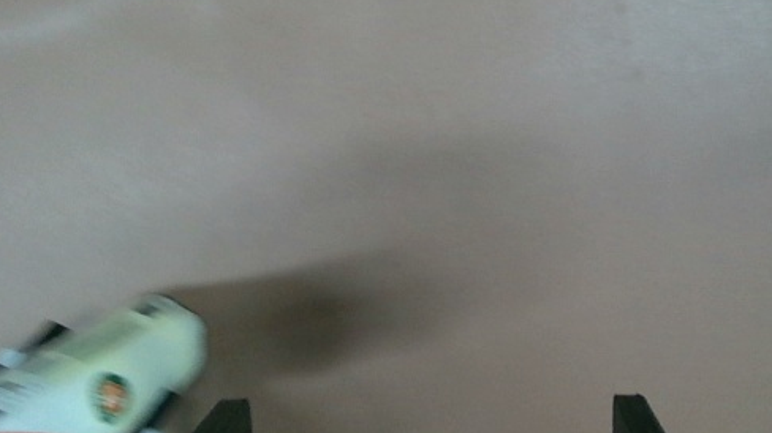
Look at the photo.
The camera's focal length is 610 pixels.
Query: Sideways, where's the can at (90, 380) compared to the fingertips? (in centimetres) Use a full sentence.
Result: The lateral move that lines the hand up with the can at (90, 380) is 20.7 cm to the left.
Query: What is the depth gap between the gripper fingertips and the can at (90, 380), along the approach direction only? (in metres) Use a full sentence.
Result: The forward distance from the fingertips along the tool axis to the can at (90, 380) is 0.179 m.
